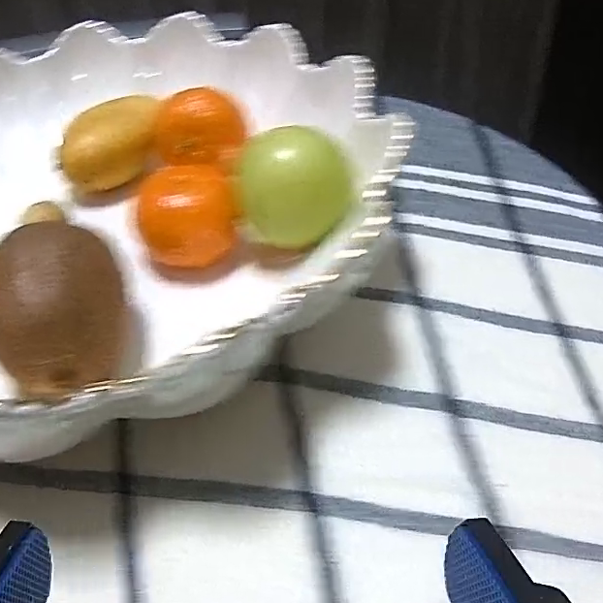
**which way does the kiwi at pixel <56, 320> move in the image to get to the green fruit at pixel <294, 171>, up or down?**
up

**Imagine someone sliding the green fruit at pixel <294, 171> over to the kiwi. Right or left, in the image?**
left

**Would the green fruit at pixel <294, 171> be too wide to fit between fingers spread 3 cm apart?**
yes

